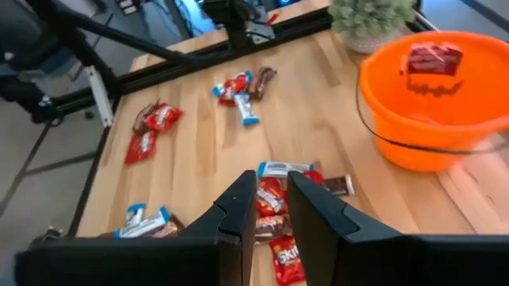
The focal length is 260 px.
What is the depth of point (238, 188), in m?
0.087
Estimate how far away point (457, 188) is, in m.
0.336
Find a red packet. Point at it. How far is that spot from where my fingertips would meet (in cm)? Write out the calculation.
Where the fingertips would meet: pixel (278, 185), depth ≈ 10.9 cm
Red packet: pixel (433, 57), depth ≈ 34.8 cm
Forward = object depth - fingertip depth = 34.8 - 10.9 = 23.9 cm
Right of the fingertips ≈ 23.5 cm
Down from the fingertips ≈ -13.3 cm
Total distance = √(forward² + right² + down²) = √(23.9² + 23.5² + (-13.3)²) = 36.1 cm
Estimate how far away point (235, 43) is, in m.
0.647
